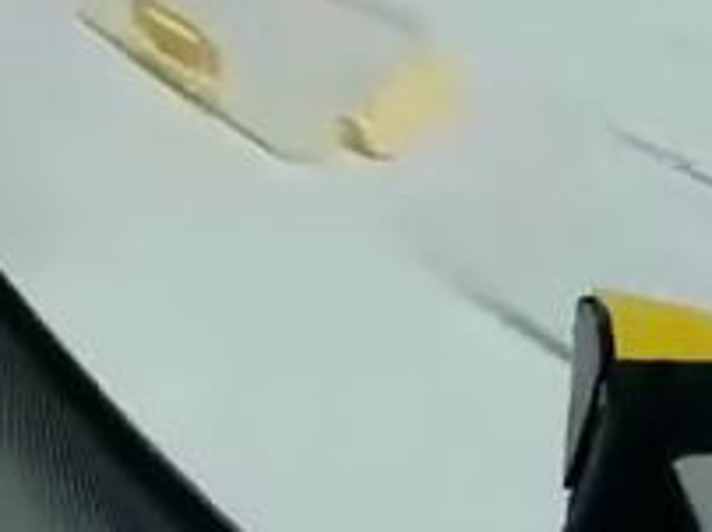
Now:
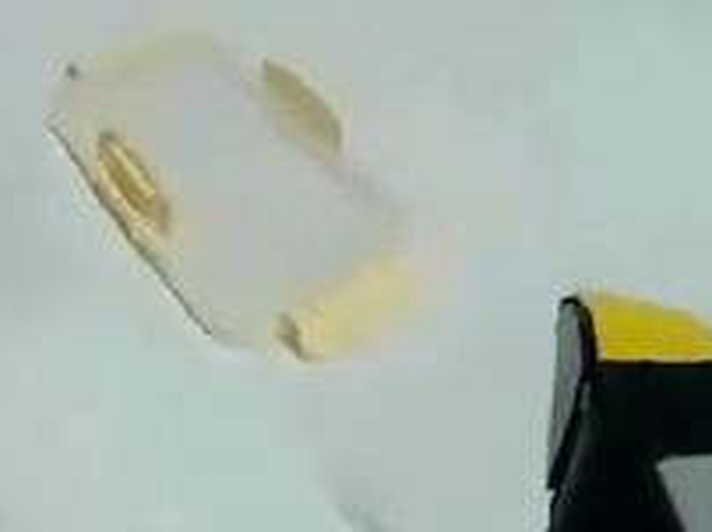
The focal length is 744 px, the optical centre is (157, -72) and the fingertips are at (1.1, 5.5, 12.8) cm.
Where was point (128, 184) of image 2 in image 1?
[171, 40]
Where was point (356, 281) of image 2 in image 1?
[401, 84]
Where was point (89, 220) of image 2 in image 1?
[137, 85]
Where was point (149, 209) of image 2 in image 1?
[196, 57]
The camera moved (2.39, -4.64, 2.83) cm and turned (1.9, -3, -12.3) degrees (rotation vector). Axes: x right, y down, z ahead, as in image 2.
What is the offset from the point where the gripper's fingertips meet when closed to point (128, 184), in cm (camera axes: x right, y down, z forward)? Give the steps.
Same point in image 1: (171, 40)
Lens distortion: too large to triangulate
Depth ≈ 30.9 cm
Right of the camera ≈ -1.3 cm
Down from the camera ≈ 11.1 cm
Offset = (right, down, depth) - fingertips = (-1.3, 11.1, 30.9) - (1.1, 5.5, 12.8) = (-2.4, 5.6, 18.1) cm
If I closed now, would that point be between the fingertips? no
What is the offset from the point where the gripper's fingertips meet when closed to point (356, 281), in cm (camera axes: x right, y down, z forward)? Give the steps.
Same point in image 1: (401, 84)
Lens distortion: too large to triangulate
Depth ≈ 28.9 cm
Right of the camera ≈ 8.6 cm
Down from the camera ≈ 15.3 cm
Offset = (right, down, depth) - fingertips = (8.6, 15.3, 28.9) - (1.1, 5.5, 12.8) = (7.5, 9.8, 16.1) cm
If I closed now, would that point be between the fingertips? no
